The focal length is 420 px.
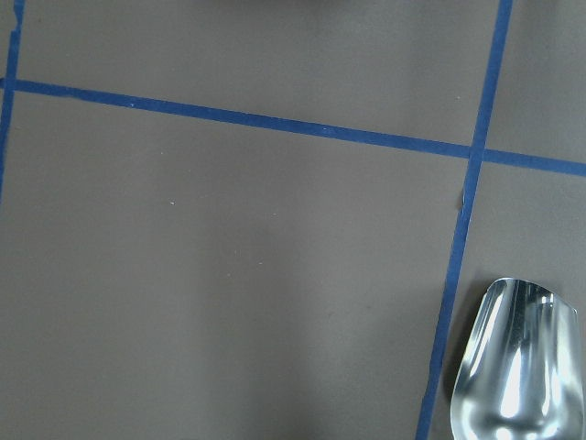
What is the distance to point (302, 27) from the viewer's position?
344 millimetres

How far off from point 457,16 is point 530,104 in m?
0.090

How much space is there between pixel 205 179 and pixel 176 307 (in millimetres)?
114

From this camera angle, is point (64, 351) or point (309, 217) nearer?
point (309, 217)

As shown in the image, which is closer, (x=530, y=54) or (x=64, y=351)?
(x=530, y=54)

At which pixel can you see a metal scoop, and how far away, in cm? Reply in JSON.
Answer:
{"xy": [516, 367], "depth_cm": 33.4}

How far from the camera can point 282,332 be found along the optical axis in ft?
1.183

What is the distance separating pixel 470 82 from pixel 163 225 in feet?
0.913

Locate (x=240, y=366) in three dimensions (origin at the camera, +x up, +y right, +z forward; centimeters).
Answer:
(-12.7, -4.6, 36.5)

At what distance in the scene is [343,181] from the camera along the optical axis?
1.145ft

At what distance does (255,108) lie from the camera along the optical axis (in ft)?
1.153

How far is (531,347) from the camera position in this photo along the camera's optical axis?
333 mm

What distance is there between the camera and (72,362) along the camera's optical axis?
1.237ft

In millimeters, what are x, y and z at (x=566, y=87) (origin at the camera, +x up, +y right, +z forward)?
(103, 213, 330)

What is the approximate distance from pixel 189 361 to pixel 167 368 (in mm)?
21

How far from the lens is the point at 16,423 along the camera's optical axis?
385 millimetres

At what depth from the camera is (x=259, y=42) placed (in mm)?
348

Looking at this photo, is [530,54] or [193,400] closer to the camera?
[530,54]
